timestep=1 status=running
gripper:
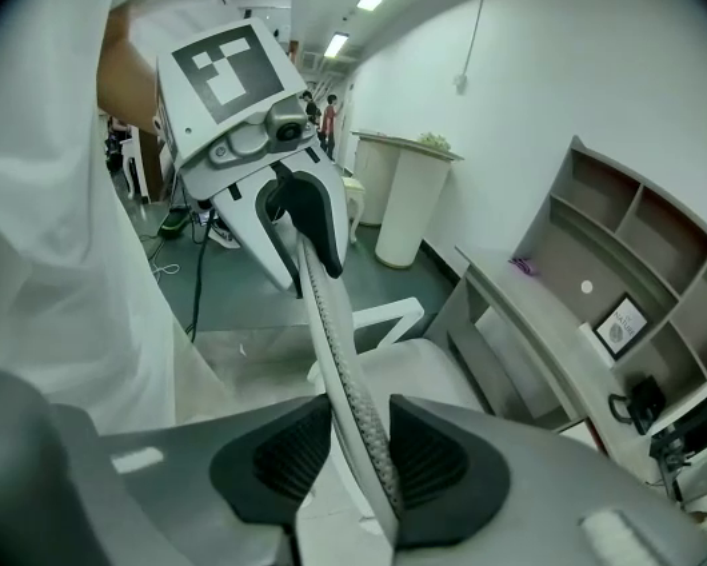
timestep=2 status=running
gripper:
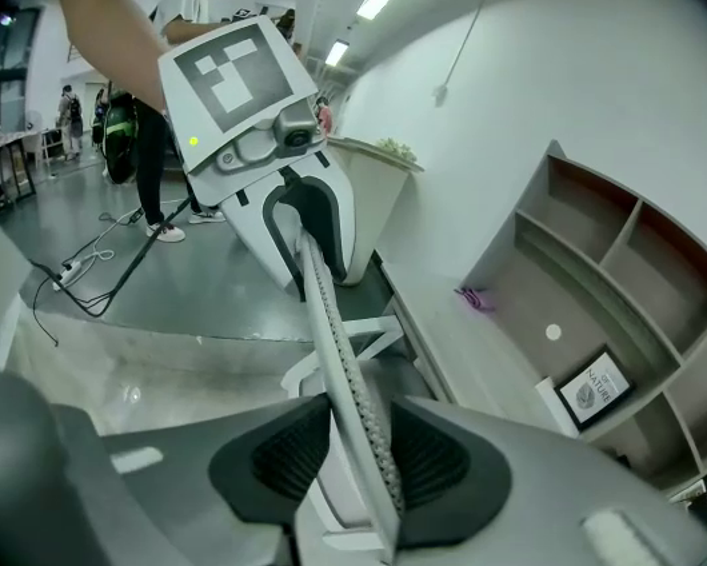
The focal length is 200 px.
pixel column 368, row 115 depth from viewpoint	212.3 cm
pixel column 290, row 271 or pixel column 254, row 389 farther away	Pixel column 254, row 389
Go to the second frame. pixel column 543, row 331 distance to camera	48.0 cm
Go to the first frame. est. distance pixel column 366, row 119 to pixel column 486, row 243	284.3 cm
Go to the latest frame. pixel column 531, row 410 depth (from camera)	32.4 cm
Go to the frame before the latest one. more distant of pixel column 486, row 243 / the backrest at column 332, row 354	Pixel column 486, row 243
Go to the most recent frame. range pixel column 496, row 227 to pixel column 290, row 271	83.9 cm
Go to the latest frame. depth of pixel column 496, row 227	68.3 cm
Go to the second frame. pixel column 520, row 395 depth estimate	35.7 cm
